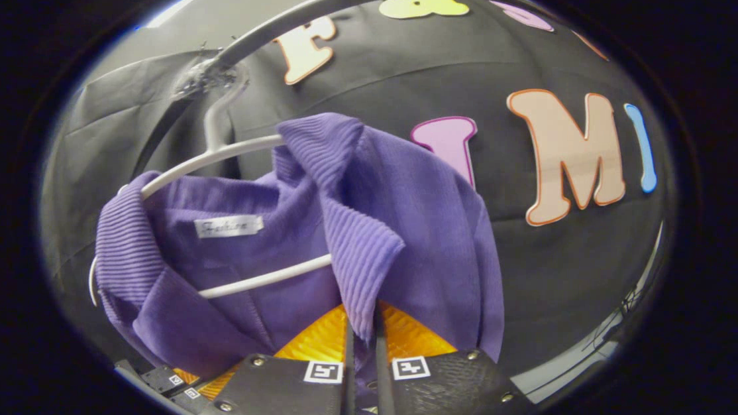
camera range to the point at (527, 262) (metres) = 0.371
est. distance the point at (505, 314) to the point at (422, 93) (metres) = 0.641
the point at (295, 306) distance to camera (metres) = 0.138
